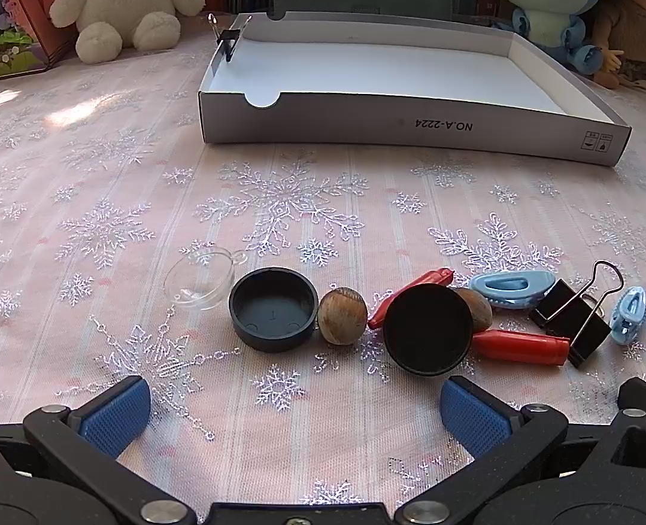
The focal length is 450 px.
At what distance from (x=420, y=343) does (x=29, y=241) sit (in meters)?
0.19

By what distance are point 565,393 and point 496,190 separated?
130mm

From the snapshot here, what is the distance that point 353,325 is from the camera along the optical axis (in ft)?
0.53

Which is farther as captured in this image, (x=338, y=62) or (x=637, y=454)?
(x=338, y=62)

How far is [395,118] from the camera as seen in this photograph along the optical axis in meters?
0.25

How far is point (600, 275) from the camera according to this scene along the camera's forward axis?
20.1 centimetres

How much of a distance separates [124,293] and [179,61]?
0.28 m

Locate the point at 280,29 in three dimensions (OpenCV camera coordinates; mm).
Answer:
(-41, -239, 411)

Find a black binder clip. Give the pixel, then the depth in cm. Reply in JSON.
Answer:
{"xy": [569, 310], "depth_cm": 16.9}

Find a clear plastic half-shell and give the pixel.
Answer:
[200,285]

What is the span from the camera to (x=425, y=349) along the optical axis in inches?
6.20

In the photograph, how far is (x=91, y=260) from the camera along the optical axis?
188mm

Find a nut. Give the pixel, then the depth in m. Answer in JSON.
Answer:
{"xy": [342, 316], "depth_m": 0.159}

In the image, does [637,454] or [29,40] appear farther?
[29,40]

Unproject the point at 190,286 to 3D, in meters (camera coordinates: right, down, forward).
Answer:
(-0.056, 0.010, 0.182)

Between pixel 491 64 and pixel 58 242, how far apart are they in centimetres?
41.9

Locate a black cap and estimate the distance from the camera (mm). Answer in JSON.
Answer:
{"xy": [274, 309], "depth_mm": 172}

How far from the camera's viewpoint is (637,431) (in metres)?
0.08

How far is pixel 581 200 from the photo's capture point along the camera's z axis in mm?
248

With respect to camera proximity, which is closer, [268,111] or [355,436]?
[355,436]

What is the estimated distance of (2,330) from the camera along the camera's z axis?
6.17 inches

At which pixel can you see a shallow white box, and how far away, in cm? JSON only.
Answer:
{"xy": [409, 127], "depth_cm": 26.0}

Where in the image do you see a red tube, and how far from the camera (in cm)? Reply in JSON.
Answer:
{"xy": [519, 346], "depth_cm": 15.7}
